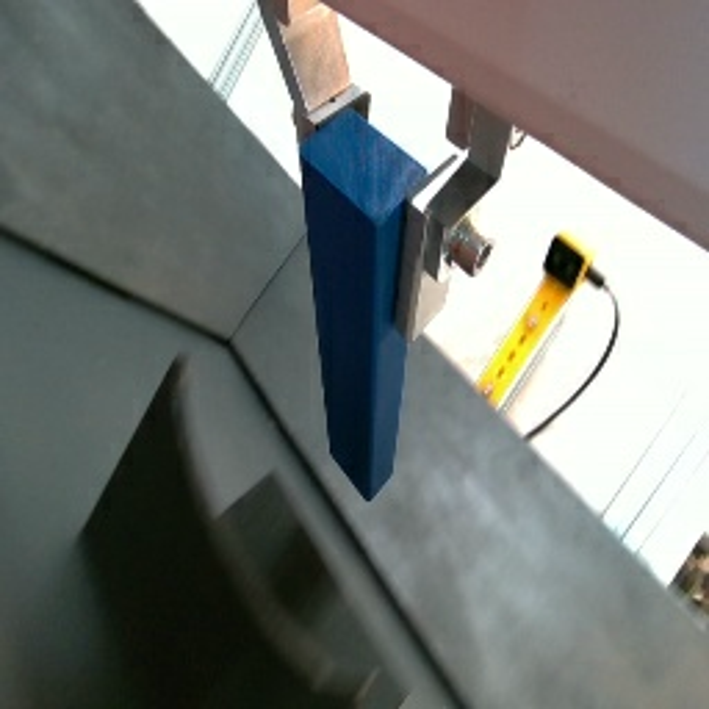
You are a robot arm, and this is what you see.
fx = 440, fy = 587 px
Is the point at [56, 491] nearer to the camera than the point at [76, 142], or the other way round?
point at [56, 491]
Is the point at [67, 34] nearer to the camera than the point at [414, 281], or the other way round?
point at [414, 281]
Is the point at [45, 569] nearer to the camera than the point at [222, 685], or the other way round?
point at [222, 685]
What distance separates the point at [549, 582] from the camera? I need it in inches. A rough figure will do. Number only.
14
